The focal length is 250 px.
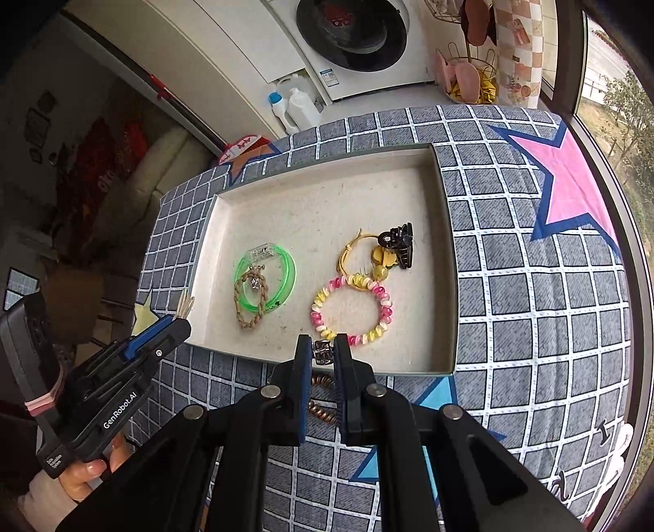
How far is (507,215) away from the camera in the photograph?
0.615ft

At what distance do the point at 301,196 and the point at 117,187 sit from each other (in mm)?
1763

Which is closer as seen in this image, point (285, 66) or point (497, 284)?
point (497, 284)

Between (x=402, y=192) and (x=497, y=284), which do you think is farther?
(x=402, y=192)

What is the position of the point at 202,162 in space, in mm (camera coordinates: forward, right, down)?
(1190, -654, -654)

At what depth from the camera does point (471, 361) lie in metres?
0.17

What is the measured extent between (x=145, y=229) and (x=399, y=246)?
1.43 metres

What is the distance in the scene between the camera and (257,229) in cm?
31.0

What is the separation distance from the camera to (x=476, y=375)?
16.6 cm

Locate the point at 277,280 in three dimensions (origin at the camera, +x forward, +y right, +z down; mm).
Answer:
(271, -46, 0)

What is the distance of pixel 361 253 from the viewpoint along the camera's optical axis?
0.779ft

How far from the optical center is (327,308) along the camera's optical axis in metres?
0.24

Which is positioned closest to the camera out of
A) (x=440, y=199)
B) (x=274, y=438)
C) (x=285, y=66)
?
(x=274, y=438)

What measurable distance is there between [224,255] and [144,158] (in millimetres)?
1076

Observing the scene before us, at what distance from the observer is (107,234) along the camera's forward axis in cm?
121.6

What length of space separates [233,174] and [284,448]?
0.40 m

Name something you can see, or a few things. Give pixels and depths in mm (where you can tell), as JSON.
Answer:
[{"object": "braided tan cord bracelet", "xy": [245, 305]}, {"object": "pink-and-yellow spiral hair tie", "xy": [352, 309]}, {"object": "small dark metal trinket", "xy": [323, 352], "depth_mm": 129}]

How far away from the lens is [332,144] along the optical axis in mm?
302
